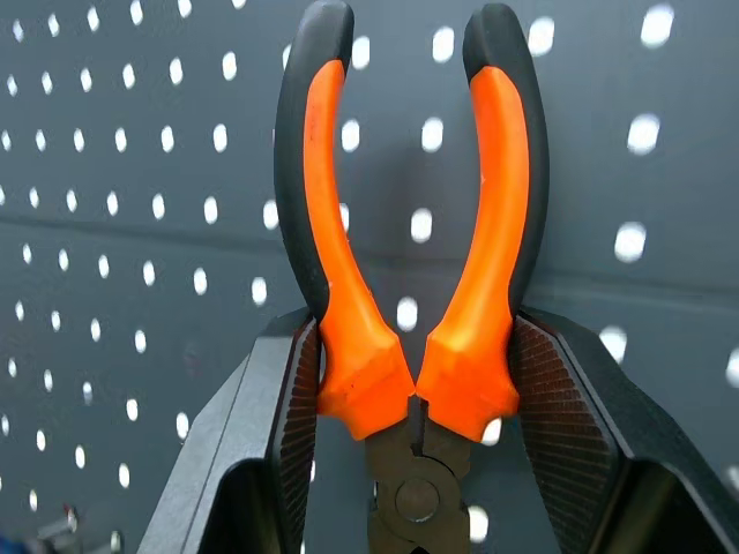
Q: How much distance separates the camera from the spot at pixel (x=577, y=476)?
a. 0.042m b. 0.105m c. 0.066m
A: c
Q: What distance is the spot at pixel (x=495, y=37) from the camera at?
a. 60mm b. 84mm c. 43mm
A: b
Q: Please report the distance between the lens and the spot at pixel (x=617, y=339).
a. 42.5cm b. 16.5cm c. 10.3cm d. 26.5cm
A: c
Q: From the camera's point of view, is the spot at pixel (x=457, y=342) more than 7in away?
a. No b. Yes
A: a
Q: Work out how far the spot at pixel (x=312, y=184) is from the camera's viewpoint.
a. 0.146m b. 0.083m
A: b
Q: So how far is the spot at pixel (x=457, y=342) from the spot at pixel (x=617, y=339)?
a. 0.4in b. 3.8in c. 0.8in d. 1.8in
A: d
